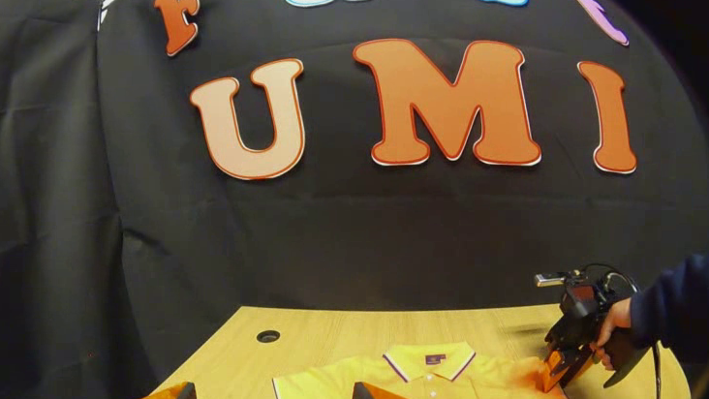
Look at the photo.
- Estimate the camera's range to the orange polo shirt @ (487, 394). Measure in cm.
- 38.8cm
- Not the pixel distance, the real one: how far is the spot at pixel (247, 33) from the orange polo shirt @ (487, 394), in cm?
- 101.1cm
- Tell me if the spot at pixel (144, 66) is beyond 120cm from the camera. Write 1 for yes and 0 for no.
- 0
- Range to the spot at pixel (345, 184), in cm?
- 69.0cm
